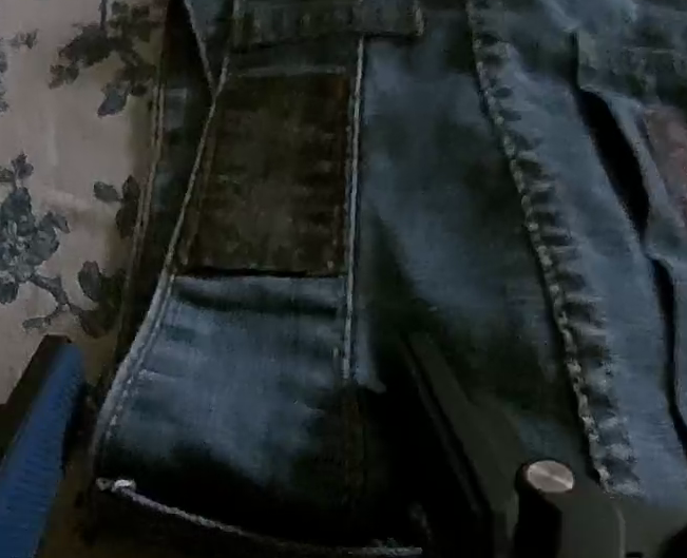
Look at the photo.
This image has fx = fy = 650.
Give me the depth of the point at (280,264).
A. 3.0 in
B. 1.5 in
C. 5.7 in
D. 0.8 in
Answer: C
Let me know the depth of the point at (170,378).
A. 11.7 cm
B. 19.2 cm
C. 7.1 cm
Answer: A
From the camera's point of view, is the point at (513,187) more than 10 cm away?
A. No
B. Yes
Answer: B
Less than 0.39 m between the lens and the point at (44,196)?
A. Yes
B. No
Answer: A
